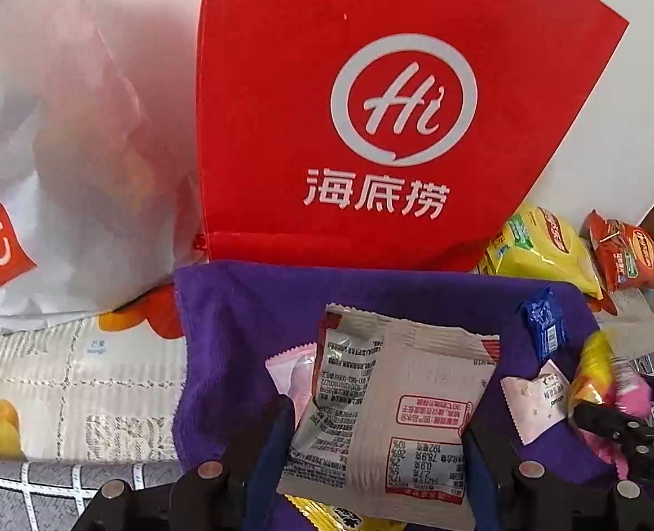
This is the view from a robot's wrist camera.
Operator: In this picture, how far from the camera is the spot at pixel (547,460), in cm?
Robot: 19 centimeters
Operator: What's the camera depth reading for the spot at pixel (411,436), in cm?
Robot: 9 centimeters
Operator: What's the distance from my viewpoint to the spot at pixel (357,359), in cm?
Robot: 11 centimeters
